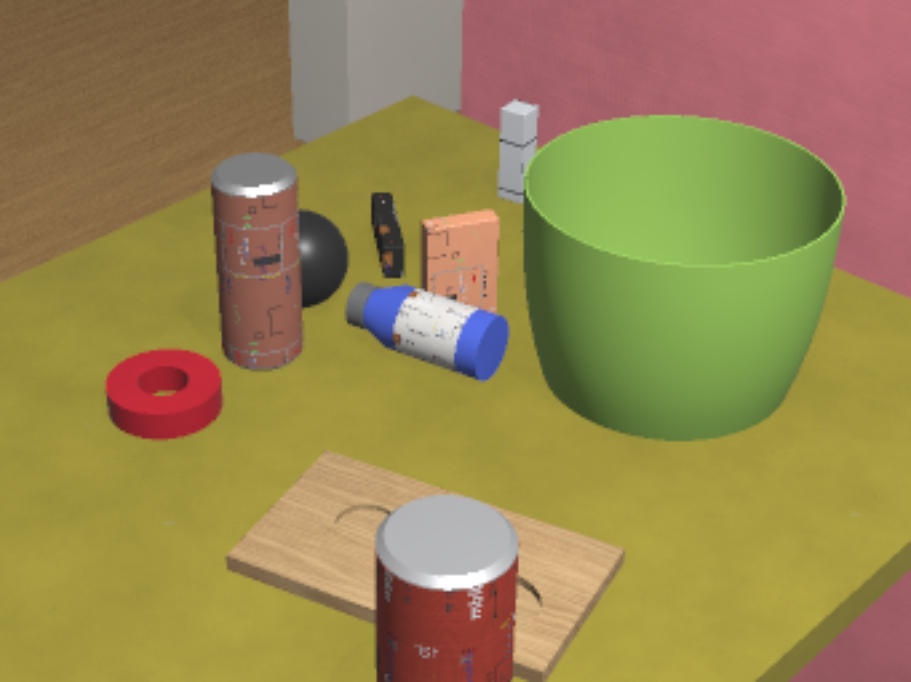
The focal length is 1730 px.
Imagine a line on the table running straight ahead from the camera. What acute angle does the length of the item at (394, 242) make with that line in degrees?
9°
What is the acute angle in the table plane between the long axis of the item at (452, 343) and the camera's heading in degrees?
60°
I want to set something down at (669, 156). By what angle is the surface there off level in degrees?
88°
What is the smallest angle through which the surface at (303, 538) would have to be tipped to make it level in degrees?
0°
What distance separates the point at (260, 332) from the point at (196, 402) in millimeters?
69 mm
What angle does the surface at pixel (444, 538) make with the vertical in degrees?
90°
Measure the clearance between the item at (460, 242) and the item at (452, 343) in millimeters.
5 mm
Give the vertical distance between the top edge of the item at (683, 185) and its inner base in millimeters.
129 mm
